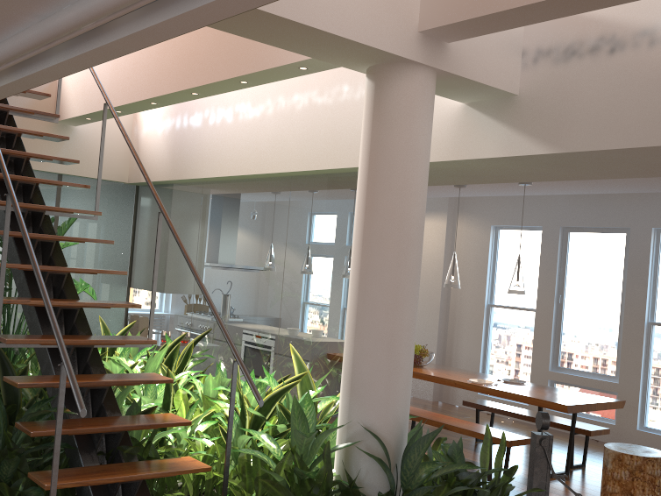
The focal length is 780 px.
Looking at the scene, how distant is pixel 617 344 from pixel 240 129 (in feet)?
16.7

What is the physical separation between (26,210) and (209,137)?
214cm

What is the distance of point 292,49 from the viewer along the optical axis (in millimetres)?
3433

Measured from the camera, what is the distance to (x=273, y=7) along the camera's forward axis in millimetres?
2961

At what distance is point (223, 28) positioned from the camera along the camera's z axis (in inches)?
126

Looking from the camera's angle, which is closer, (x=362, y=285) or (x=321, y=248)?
(x=362, y=285)

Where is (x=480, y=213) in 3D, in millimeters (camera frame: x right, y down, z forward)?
(1915, -442, 10060)

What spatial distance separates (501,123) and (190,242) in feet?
10.8

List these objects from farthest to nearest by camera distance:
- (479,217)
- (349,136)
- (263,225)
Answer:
1. (479,217)
2. (263,225)
3. (349,136)

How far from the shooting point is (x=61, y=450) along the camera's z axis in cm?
356

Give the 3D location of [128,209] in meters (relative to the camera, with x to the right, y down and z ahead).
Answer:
(-1.93, -0.36, 7.32)

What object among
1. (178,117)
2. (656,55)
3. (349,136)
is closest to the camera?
(656,55)

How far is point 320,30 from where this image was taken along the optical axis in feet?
10.3

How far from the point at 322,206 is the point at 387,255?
1846 mm

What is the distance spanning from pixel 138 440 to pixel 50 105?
3.97 meters

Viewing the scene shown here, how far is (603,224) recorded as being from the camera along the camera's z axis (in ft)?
28.8

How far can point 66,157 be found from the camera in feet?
22.3

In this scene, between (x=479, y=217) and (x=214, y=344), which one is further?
(x=479, y=217)

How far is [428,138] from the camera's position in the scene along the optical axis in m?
3.60

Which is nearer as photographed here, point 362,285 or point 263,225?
point 362,285

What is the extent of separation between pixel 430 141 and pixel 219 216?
117 inches

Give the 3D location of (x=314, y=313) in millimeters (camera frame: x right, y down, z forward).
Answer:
(-111, 443, 5269)

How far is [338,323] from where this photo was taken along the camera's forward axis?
5078 millimetres
